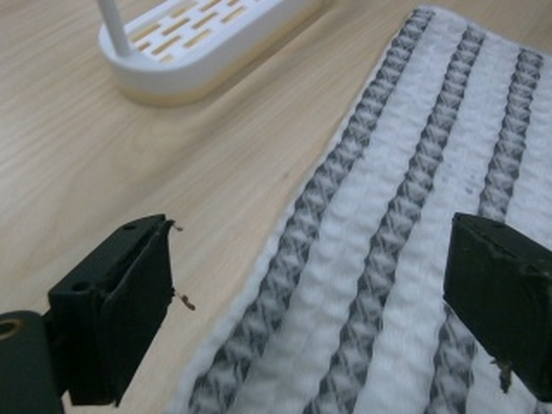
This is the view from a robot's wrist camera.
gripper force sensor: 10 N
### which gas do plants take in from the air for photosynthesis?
plants take in carbon dioxide for photosynthesis.

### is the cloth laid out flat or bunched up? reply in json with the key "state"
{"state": "laid out flat"}

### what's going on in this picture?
a gripper with black fingers is over a light wooden surface with a white and grey striped towel and a white slotted object on it.

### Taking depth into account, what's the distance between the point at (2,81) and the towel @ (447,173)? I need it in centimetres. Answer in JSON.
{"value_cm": 24.7}

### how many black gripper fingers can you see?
there are two black gripper fingers.

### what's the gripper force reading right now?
the gripper force reads 10 N.

